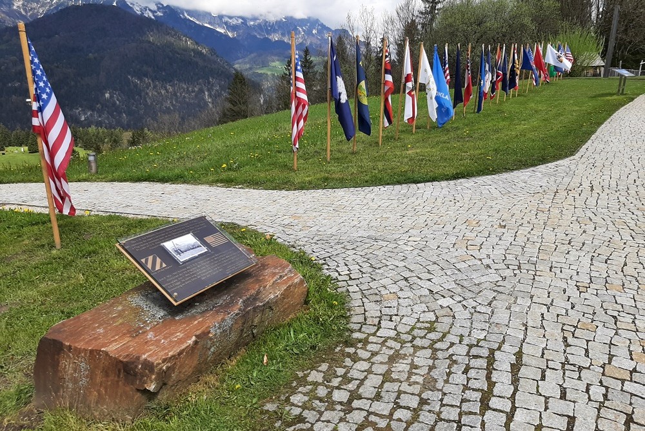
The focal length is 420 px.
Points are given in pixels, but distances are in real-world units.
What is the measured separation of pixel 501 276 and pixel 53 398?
4568mm

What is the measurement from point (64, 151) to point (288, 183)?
4.89m

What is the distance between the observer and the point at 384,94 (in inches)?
504

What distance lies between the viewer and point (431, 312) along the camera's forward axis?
433 cm

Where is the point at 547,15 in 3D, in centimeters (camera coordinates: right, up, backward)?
(2408, 2136, -4475)

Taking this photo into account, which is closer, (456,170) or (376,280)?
(376,280)

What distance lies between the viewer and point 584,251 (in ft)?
18.0

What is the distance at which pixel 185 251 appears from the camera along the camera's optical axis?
395 centimetres

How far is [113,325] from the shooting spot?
3352 millimetres

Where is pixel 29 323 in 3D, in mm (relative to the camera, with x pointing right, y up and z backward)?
(-3070, -1128, -4387)

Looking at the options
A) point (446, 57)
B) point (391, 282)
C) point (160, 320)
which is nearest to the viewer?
point (160, 320)

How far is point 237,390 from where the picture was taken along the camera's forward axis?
11.0 feet

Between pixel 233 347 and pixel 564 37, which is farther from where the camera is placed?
pixel 564 37

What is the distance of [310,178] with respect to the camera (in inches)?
400

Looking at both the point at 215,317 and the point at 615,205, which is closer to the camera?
the point at 215,317

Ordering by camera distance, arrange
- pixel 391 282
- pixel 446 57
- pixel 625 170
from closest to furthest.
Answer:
pixel 391 282
pixel 625 170
pixel 446 57

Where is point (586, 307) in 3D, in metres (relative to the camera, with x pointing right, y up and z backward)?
(2.66, -0.92, -4.22)

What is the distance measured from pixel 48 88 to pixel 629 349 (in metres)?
7.47

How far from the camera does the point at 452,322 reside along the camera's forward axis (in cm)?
415

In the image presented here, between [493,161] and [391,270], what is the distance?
664 centimetres

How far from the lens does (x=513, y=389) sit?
127 inches

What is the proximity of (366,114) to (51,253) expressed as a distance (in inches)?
335

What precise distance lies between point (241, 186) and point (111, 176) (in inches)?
182
